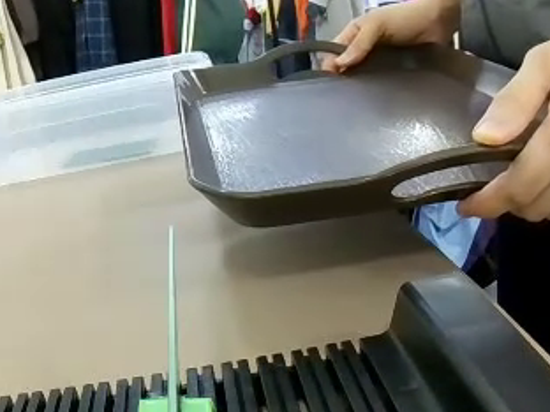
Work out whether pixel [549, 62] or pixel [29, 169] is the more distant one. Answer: Of pixel [549, 62] and pixel [29, 169], the one sitting further away is pixel [29, 169].
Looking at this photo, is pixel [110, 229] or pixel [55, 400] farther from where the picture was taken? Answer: Checking pixel [110, 229] against pixel [55, 400], the farther from the camera turns out to be pixel [110, 229].
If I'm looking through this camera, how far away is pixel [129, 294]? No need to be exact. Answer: The depth of pixel [129, 294] is 16 inches.
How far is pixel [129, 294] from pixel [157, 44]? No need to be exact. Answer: The real-world distance between pixel [129, 294] and pixel [157, 44] is approximately 63 inches.
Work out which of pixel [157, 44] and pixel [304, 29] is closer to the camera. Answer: Of pixel [304, 29] and pixel [157, 44], the one nearer the lens is pixel [157, 44].
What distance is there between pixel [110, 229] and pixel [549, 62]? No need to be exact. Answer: The real-world distance between pixel [110, 229] and pixel [549, 62] is approximately 15 inches.
